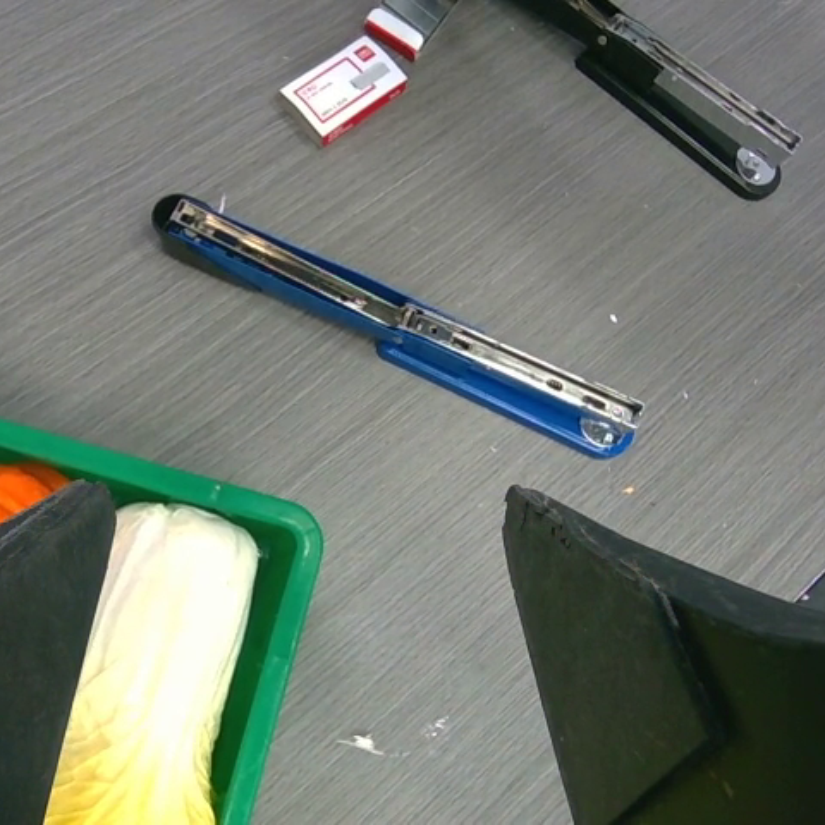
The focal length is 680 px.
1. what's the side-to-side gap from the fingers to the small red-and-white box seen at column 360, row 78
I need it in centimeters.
2.9 centimeters to the right
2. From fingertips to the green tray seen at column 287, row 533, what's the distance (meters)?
Approx. 0.144 meters
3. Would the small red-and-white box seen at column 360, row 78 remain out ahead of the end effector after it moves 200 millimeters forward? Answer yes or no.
Yes
